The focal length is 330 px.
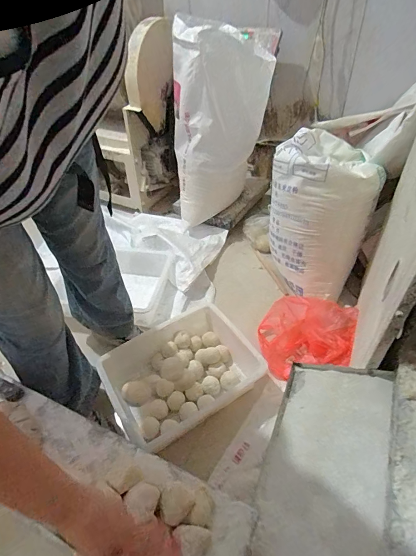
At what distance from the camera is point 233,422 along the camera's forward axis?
101.4 cm

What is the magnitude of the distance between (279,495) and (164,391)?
0.48 metres

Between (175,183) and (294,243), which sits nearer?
(294,243)

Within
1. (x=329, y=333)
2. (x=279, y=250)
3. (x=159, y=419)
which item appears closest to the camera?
(x=159, y=419)

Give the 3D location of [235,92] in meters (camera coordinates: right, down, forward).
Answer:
(0.096, -0.658, 1.185)

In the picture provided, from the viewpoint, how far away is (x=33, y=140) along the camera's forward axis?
255mm

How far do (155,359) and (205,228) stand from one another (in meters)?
0.72

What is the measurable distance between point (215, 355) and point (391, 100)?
50.45 inches

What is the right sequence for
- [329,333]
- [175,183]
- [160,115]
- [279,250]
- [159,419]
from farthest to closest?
1. [175,183]
2. [160,115]
3. [279,250]
4. [329,333]
5. [159,419]

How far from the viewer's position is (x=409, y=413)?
553 millimetres

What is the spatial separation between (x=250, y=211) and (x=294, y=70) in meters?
0.63

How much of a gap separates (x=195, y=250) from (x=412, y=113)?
33.44 inches

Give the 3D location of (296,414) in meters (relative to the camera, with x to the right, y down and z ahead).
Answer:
(0.185, 0.286, 0.700)

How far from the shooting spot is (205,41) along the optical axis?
1051mm

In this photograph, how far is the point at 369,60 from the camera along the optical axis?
4.404 ft

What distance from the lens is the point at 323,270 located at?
1147 millimetres

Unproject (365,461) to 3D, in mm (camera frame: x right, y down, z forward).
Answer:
(272, 316, 576)

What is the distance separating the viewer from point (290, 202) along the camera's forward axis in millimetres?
1079

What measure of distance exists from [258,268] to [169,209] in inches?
24.11

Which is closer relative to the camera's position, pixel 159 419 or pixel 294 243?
pixel 159 419

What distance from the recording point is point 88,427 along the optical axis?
61.8 centimetres

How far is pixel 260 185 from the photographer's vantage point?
5.881 feet

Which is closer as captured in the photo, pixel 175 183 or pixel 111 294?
pixel 111 294
